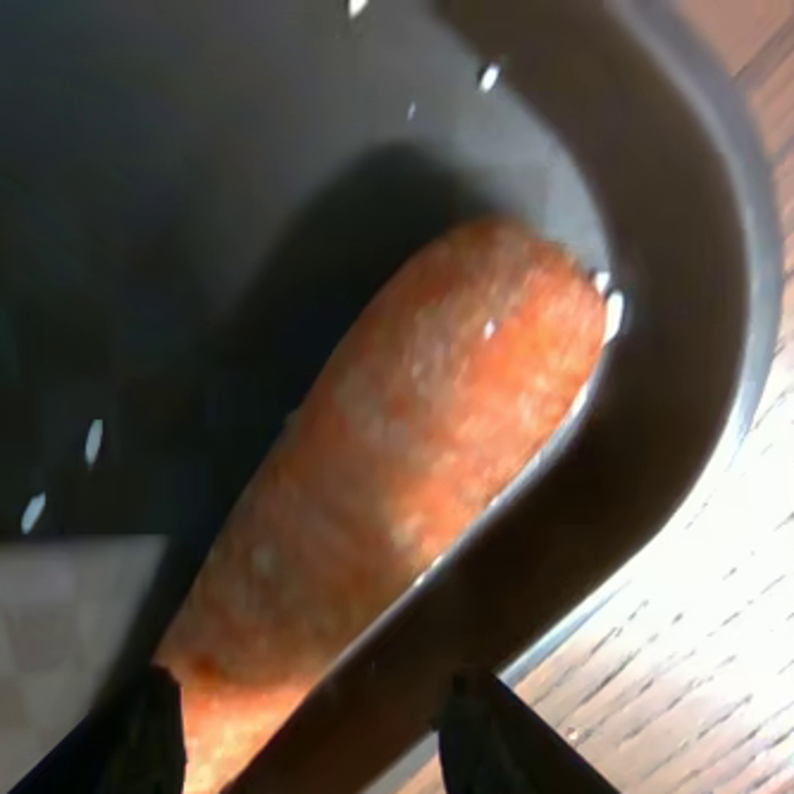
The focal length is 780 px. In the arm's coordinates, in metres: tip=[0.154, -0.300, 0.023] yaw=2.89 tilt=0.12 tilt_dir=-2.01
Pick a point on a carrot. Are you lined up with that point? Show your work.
Carrot: at (370, 501)
Going straight down, the gripper lands at: (295, 669)
Gap right in the picture ≈ 0.009 m
Gap up in the picture ≈ 0.026 m
Picture right, in the arm's axes = (cos(yaw), sin(yaw)) = (cos(2.89), sin(2.89)) = (-0.969, 0.249)
Picture up, in the arm's axes = (-sin(yaw), cos(yaw)) = (-0.249, -0.969)
Move = gap right × picture right + gap up × picture up = 0.009 × (-0.969, 0.249) + 0.026 × (-0.249, -0.969) = (-0.015, -0.023) m
Goal = tip + move = (0.154, -0.300) + (-0.015, -0.023) = (0.139, -0.323) m
Length of the move = √((-0.015)² + (-0.023)²) = 0.027 m
Lined up (within 0.02 m)? 0.027 ≥ 0.02, so no
